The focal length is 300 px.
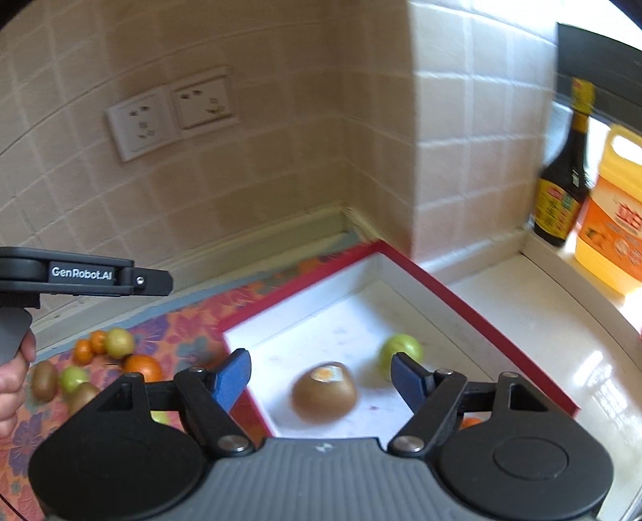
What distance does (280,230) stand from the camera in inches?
18.70

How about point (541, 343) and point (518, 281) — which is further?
point (518, 281)

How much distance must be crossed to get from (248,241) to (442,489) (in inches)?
18.03

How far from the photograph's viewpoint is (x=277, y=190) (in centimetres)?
44.4

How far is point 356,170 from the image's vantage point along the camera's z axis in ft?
1.380

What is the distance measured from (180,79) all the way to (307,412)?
0.411m

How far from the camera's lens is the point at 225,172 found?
394 mm

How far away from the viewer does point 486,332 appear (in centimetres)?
25.8

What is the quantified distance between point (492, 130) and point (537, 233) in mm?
214

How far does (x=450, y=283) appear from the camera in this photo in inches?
15.79

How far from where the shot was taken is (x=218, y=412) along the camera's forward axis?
67 mm

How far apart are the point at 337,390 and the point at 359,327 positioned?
11.2cm

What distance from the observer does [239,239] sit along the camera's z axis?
1.529 feet

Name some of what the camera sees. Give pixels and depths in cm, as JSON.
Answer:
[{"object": "red box", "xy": [461, 304], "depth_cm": 27.8}]

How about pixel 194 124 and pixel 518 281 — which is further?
pixel 518 281

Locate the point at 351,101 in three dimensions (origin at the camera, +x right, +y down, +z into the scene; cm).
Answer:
(3.9, -24.3, 34.7)

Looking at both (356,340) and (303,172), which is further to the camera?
(303,172)

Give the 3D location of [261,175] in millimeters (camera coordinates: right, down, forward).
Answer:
(-90, -161, 419)
